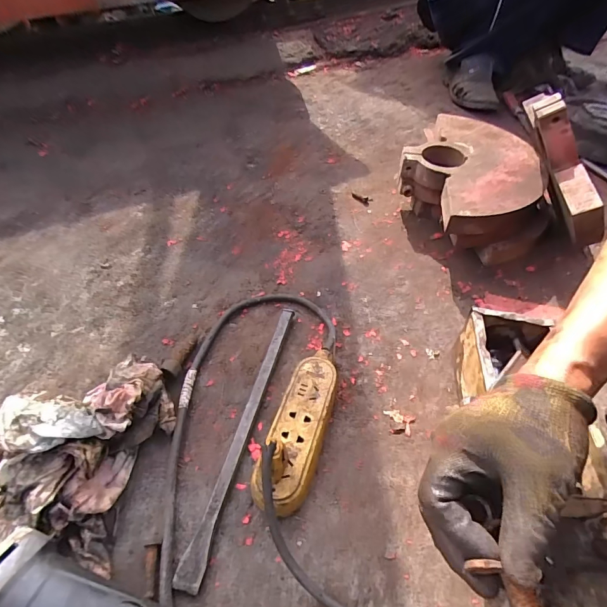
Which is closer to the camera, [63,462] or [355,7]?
[63,462]

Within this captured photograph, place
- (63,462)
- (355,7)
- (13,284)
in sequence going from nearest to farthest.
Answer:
(63,462)
(13,284)
(355,7)

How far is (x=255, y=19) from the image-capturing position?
108.2 cm

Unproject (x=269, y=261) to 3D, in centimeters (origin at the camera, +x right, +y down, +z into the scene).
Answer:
(-5.7, -7.0, 63.8)

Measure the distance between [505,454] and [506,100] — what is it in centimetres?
113.6

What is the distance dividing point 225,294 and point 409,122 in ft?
2.272

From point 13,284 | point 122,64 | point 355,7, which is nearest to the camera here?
point 13,284

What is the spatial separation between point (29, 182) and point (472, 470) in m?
0.895

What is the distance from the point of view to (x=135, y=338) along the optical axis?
521 mm

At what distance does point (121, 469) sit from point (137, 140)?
0.706 meters

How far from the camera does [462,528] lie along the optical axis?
23.3 centimetres

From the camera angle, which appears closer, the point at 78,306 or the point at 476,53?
the point at 78,306

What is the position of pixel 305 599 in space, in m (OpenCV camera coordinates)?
(0.001, 0.262, 0.338)

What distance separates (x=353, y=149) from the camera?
86.9cm

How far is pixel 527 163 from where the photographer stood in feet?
2.090

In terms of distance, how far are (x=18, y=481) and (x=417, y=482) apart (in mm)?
394

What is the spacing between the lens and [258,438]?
433 mm

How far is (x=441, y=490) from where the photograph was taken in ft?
0.793

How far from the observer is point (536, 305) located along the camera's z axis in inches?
22.52

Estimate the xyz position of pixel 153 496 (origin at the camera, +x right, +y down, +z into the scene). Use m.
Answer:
(-0.153, 0.197, 0.390)

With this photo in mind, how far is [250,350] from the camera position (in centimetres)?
51.5

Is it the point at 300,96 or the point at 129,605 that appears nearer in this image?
the point at 129,605

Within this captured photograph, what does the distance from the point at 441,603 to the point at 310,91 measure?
3.635ft
